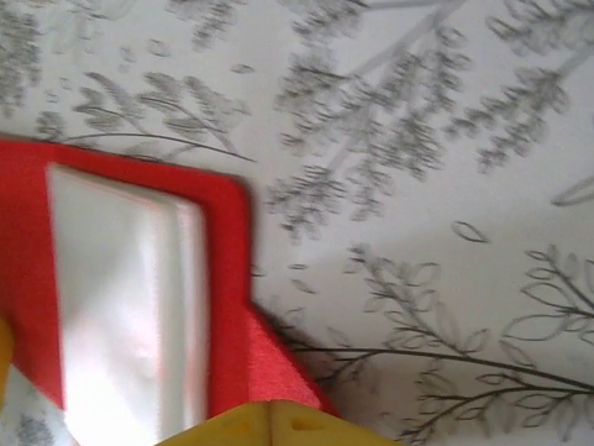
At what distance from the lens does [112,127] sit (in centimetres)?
13.8

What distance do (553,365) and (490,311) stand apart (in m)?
0.012

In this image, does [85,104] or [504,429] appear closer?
[504,429]

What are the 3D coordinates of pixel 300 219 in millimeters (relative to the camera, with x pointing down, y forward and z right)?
(-1, 102, 1)

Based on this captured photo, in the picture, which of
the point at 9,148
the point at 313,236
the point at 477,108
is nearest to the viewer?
the point at 477,108

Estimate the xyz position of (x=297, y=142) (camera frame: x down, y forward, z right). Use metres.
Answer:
(-0.016, 0.100, 0.000)

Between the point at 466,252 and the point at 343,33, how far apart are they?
0.147 feet

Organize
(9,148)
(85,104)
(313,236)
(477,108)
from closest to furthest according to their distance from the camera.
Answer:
(477,108)
(313,236)
(85,104)
(9,148)

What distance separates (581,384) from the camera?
0.247 ft

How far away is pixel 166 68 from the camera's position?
120 millimetres

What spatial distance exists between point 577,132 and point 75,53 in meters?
0.134

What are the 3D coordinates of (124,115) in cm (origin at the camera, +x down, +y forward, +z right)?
(-3.0, 13.3, -4.9)

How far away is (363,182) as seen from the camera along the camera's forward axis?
3.63 inches

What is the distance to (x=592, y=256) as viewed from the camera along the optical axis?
7.2 centimetres

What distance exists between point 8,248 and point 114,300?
88 mm

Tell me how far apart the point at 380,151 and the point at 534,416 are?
52mm

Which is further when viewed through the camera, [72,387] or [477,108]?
[72,387]

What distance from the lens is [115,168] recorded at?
0.444 ft

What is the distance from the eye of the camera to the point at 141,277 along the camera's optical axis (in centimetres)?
12.2

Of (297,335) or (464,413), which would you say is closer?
(464,413)

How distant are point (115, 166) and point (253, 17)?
61 mm

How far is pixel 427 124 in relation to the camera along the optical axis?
0.273 ft

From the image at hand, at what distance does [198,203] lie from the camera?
114 millimetres
